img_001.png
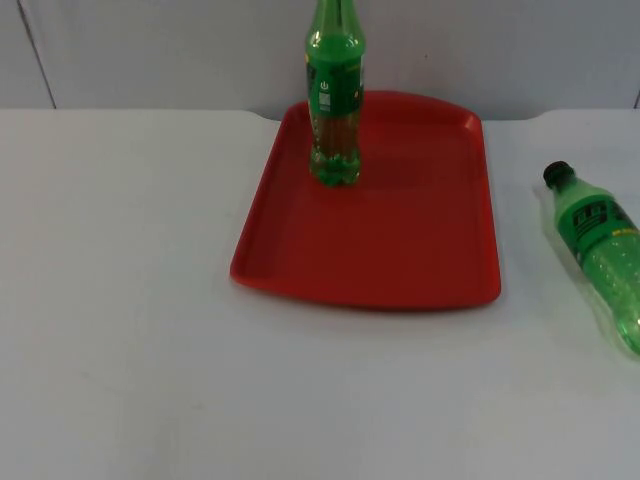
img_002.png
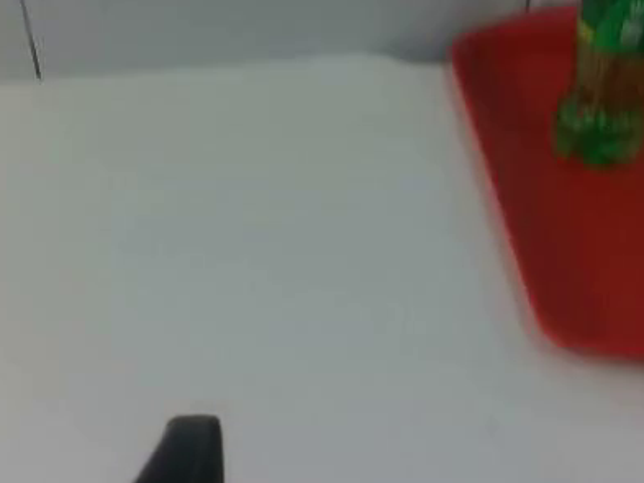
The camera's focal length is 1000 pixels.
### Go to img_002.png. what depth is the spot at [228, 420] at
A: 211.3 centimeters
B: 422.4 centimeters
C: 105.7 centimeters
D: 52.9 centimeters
D: 52.9 centimeters

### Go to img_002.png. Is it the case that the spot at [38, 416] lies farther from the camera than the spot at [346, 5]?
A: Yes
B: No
B: No

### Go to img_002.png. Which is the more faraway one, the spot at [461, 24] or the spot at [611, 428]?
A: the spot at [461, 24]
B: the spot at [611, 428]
A: the spot at [461, 24]

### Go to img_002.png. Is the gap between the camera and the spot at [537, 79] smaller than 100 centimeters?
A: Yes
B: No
A: Yes

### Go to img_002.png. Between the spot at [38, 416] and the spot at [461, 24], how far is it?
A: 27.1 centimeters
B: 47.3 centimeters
B: 47.3 centimeters

